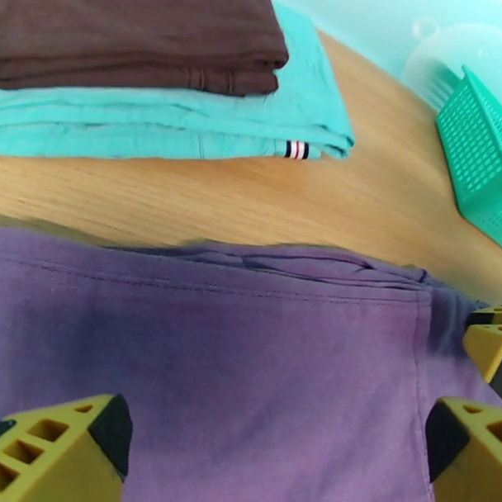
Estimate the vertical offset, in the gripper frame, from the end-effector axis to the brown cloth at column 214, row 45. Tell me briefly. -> Shift 11.7 centimetres up.
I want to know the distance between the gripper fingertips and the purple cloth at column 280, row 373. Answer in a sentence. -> From the fingertips, the distance to the purple cloth at column 280, row 373 comes to 10.8 centimetres.
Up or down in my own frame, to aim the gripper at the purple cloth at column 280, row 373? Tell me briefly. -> It's down in the gripper's frame.
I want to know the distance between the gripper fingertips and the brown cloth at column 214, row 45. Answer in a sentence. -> From the fingertips, the distance to the brown cloth at column 214, row 45 comes to 22.1 centimetres.
